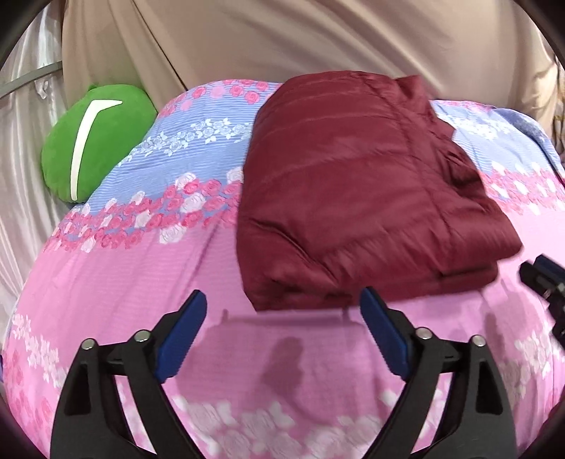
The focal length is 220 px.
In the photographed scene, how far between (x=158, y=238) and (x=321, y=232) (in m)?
0.211

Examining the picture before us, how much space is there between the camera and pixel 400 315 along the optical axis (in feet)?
0.261

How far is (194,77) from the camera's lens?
1.322 feet

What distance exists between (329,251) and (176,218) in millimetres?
217

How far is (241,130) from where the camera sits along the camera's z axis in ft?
1.275

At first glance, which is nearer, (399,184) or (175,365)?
(175,365)

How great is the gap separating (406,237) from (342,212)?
0.140 ft

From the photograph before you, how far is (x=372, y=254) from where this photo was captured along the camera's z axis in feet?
0.385

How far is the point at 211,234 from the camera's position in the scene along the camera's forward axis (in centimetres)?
22.9

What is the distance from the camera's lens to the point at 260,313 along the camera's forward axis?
0.533 feet

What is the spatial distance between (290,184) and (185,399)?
17.9cm

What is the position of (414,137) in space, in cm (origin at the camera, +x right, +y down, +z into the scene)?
(12.2, -8.6, 15.9)

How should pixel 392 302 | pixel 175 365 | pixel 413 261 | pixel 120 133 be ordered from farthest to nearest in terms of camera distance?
1. pixel 120 133
2. pixel 392 302
3. pixel 413 261
4. pixel 175 365

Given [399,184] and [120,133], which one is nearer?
[399,184]

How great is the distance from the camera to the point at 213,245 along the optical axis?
0.220 metres

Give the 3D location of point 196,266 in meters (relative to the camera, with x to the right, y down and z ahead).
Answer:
(-0.084, 0.035, 0.202)

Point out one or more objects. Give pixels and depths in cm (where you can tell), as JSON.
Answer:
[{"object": "green cushion", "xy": [92, 141]}, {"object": "pink floral bedspread", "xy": [141, 268], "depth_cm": 20.9}, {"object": "folded maroon jacket", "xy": [353, 198], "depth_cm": 13.1}]

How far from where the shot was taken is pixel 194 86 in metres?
0.423
